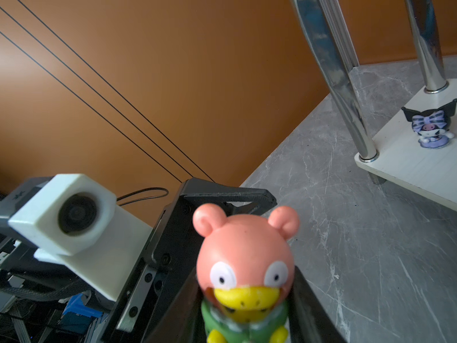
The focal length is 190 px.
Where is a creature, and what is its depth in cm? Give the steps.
Position in the image: (245, 261)
Endpoints: (197, 273), (294, 273)
Span in pixels = 294 - 197 = 97 px
Physical span: about 3.7 cm
Depth = focal length * physical span / span in pixels = 190 * 3.7 / 97 = 7.2 cm
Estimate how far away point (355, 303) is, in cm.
27.5
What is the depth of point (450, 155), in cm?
25.4
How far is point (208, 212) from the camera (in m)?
0.077
